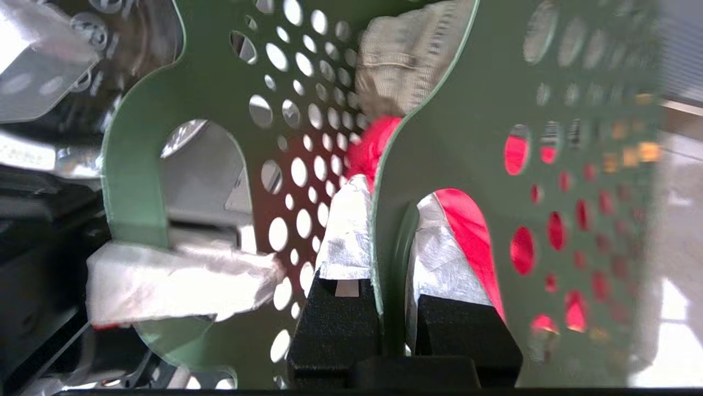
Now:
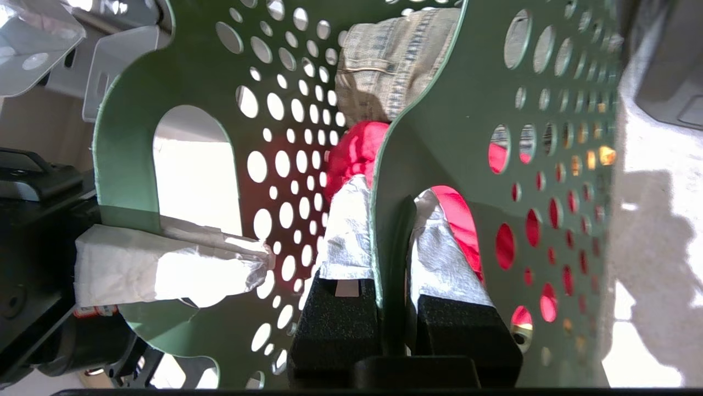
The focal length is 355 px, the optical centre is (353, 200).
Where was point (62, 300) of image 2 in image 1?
[72, 318]
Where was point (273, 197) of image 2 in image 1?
[289, 205]
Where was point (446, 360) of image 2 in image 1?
on the gripper
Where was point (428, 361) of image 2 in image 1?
on the gripper
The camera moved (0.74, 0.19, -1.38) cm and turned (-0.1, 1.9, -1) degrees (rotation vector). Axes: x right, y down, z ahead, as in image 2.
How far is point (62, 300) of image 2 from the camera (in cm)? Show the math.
Same point in image 1: (72, 318)
Lens distortion: small
Corrected for the turn = (72, 318) rotated by (0.1, -1.9, 1) degrees = (50, 315)
Shift in y = 315 − 300 = 15 px
Pixels from centre = 315 − 200 = 115 px
Depth = (focal length × move down − pixels from centre × move ahead) ÷ shift = (355 × 0.19 − 115 × (-1.38)) ÷ 15 = (67.45 − (-158.7)) ÷ 15 = 226.15 ÷ 15 = 15.1 cm
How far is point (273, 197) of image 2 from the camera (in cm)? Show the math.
Same point in image 1: (289, 205)
Lens distortion: small
Corrected for the turn = (289, 205) rotated by (0.1, -1.9, 1) degrees = (277, 203)
Shift in y = 203 − 197 = 6 px, too small to triangulate
Depth ≈ 21.9 cm
